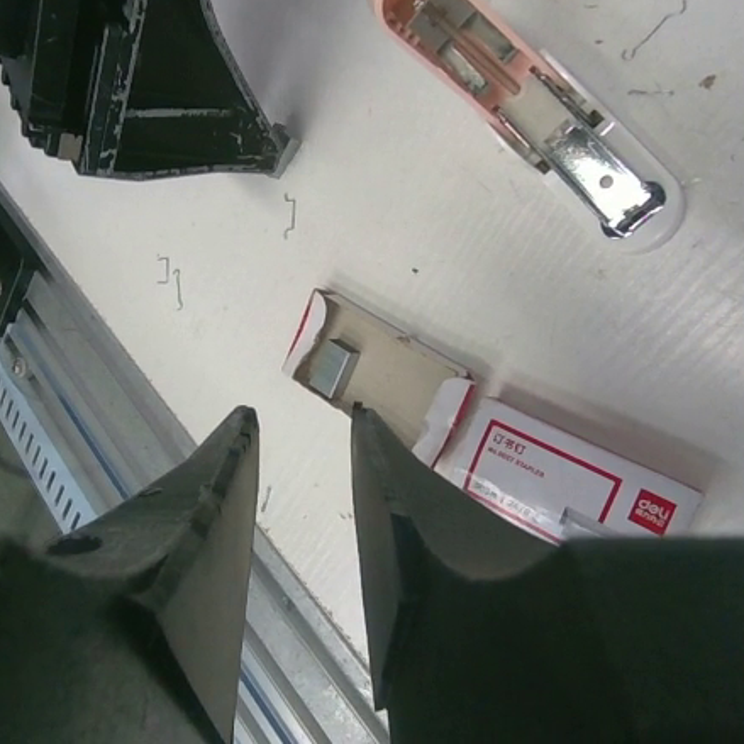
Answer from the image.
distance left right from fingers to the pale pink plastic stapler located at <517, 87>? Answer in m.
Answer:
Just about 0.063 metres right.
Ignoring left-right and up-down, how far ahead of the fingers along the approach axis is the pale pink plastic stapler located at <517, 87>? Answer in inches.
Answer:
Roughly 4.1 inches ahead of the tips.
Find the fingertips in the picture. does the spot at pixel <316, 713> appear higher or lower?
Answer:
In the picture, the spot at pixel <316, 713> appears lower than the fingertips.
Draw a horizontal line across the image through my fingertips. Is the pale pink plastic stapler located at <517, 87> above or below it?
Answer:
In the image, the pale pink plastic stapler located at <517, 87> is above the fingertips.
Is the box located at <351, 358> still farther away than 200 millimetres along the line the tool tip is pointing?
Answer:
No.
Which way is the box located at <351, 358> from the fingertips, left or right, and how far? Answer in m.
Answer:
0.017 metres right, more or less.
